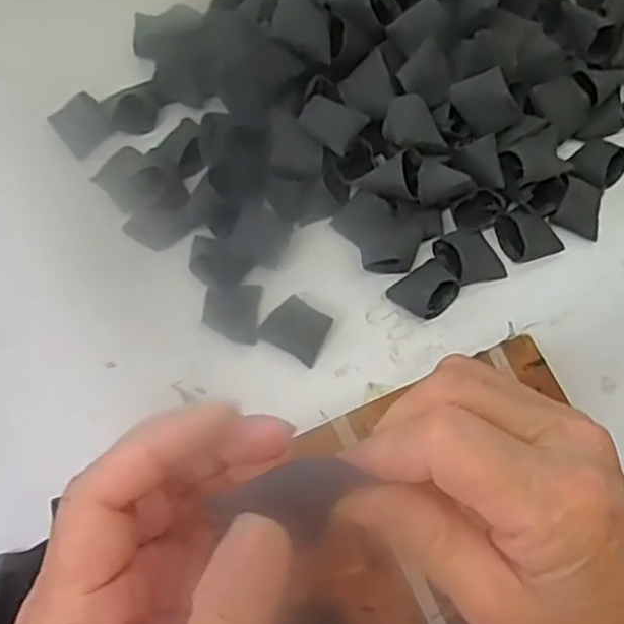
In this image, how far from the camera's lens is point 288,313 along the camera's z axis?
460 millimetres

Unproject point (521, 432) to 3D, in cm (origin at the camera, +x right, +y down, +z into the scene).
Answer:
(5.6, 3.2, 17.3)

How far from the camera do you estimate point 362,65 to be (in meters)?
0.497

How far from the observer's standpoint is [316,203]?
1.609 feet

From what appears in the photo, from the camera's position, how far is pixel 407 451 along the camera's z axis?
0.565ft

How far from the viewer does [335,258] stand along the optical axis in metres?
0.478

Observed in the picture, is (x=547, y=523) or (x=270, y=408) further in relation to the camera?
(x=270, y=408)

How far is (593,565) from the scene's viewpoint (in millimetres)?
155

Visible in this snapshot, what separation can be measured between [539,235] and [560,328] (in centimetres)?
6.5

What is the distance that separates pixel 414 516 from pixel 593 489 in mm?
49

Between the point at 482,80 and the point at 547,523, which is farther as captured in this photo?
the point at 482,80

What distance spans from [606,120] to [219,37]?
0.285 meters

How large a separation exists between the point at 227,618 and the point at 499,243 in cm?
36.8

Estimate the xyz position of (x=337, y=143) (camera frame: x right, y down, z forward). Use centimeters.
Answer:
(2.0, -10.6, 46.9)

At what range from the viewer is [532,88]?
1.587 ft

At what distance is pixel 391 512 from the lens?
18.0 cm

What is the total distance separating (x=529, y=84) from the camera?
0.481 m

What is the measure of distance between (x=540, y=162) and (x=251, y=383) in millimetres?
233

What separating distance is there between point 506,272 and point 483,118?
10.2 centimetres

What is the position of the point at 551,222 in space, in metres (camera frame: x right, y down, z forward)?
(0.168, -0.061, 0.473)

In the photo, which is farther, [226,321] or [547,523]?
[226,321]
